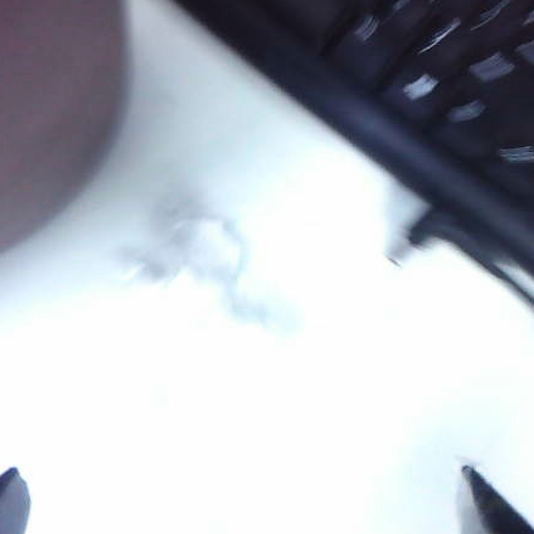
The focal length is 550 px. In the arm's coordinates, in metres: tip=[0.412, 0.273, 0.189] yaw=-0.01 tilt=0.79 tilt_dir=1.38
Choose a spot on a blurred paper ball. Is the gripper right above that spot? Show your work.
Blurred paper ball: at (201, 254)
Going straight down, the gripper lands at: (220, 429)
Error right in the picture ≈ -0.011 m
Error up in the picture ≈ 0.060 m
Picture right, in the arm's axes = (cos(yaw), sin(yaw)) = (cos(-0.01), sin(-0.01)) = (1.000, -0.010)
Picture up, in the arm's axes = (-sin(yaw), cos(yaw)) = (0.010, 1.000)
Move = error right × picture right + error up × picture up = -0.011 × (1.000, -0.010) + 0.060 × (0.010, 1.000) = (-0.010, 0.060) m
Target = tip + move = (0.412, 0.273) + (-0.010, 0.060) = (0.402, 0.333) m
Distance to move = √((-0.010)² + 0.060²) = 0.061 m
Lined up (within 0.02 m)? 0.061 ≥ 0.02, so no
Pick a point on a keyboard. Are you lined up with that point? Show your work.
Keyboard: at (529, 102)
Going straight down, the gripper lands at: (220, 429)
Error right in the picture ≈ 0.104 m
Error up in the picture ≈ 0.116 m
Picture right, in the arm's axes = (cos(yaw), sin(yaw)) = (cos(-0.01), sin(-0.01)) = (1.000, -0.010)
Picture up, in the arm's axes = (-sin(yaw), cos(yaw)) = (0.010, 1.000)
Move = error right × picture right + error up × picture up = 0.104 × (1.000, -0.010) + 0.116 × (0.010, 1.000) = (0.105, 0.115) m
Target = tip + move = (0.412, 0.273) + (0.105, 0.115) = (0.517, 0.388) m
Distance to move = √(0.105² + 0.115²) = 0.156 m
Lined up (within 0.02 m)? 0.156 ≥ 0.02, so no
